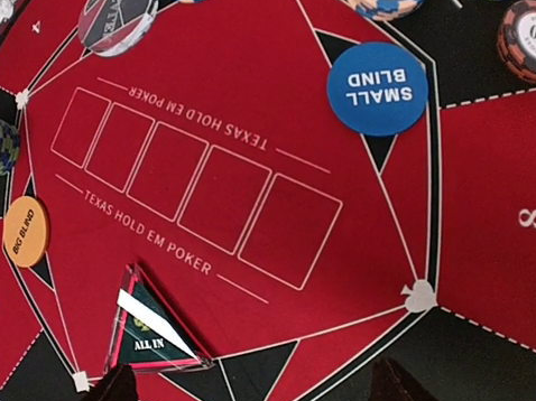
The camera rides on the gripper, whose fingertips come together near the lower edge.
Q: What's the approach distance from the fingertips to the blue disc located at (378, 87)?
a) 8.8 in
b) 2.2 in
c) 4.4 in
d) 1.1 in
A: c)
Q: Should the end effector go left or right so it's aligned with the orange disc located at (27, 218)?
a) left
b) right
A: a)
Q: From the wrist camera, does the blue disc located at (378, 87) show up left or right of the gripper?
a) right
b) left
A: a)
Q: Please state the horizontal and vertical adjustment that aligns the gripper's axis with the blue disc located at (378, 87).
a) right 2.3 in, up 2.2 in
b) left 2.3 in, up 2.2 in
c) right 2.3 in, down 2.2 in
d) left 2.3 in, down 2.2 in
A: a)
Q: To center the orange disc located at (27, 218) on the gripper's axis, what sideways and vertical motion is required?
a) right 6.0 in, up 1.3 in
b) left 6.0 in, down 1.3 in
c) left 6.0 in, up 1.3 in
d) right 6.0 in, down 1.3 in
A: b)
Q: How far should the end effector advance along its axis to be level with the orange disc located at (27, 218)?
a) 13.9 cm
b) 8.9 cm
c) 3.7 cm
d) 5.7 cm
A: a)
